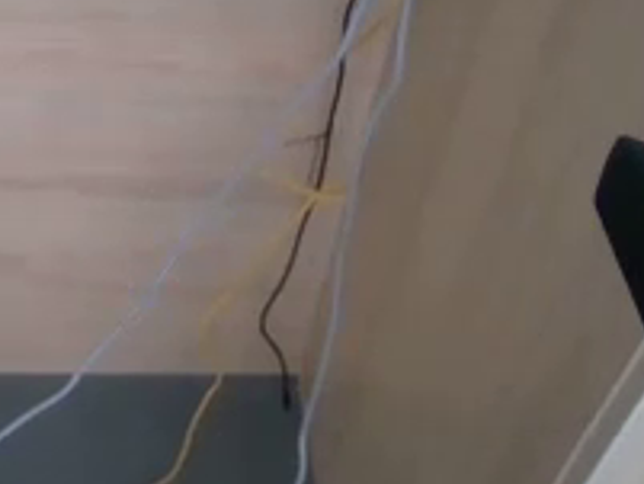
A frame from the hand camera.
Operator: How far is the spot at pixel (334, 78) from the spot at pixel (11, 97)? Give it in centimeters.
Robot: Straight line: 31.5 centimeters.
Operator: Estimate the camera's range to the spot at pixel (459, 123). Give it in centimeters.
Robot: Close to 86.5 centimeters.
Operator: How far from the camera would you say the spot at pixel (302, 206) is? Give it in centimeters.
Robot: Somewhere near 115.9 centimeters.
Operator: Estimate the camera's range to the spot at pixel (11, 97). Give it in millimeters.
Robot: The camera is 1003 millimeters from the spot at pixel (11, 97).
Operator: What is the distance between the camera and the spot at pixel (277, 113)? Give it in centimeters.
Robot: That's 107.6 centimeters.
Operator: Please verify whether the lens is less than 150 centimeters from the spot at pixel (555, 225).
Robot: yep
